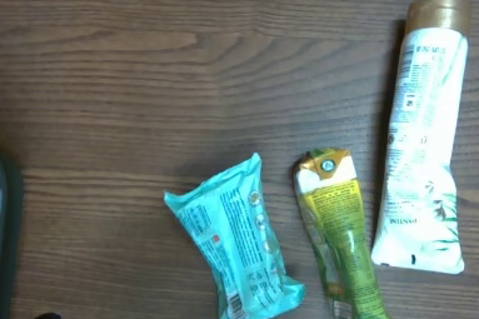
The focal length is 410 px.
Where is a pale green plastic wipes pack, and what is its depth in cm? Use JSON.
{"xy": [219, 212], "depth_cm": 31.6}
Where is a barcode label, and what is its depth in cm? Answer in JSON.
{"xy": [236, 305], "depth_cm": 31.9}
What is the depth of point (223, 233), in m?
0.32
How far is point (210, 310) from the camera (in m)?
0.35
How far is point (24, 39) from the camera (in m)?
0.35
